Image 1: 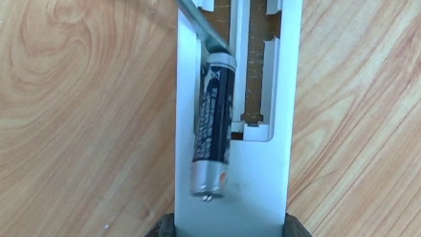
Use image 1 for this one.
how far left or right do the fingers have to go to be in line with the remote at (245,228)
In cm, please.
right by 0.5 cm

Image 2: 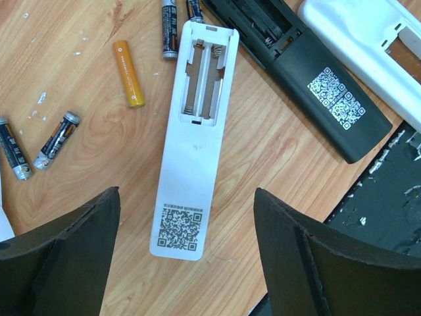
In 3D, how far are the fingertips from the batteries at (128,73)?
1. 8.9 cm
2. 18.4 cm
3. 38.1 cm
1

